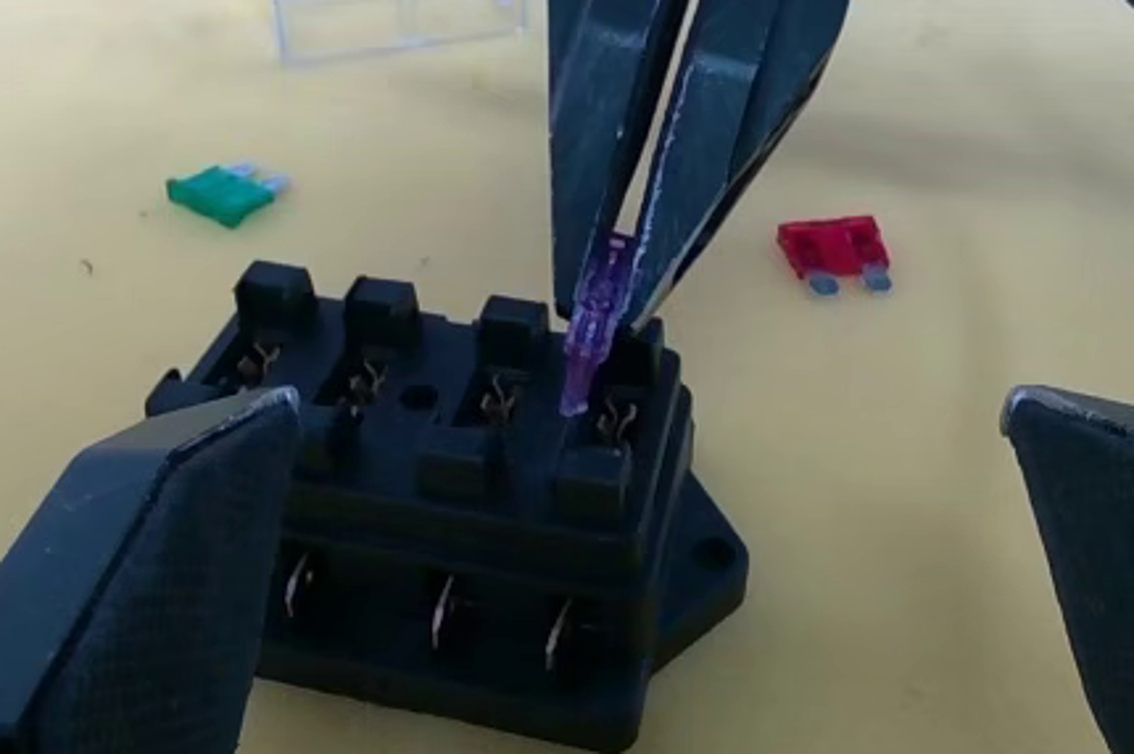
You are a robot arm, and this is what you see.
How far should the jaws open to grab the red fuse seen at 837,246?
Maybe 2.1 cm.
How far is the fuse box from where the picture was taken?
Around 12.2 cm.
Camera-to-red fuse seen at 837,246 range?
20.7 cm from the camera.
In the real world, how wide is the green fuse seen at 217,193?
Roughly 2.4 cm.
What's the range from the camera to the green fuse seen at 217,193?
Estimated at 22.2 cm.
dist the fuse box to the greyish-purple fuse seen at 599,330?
Roughly 2.7 cm.
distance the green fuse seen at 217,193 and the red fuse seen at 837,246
13.1 cm
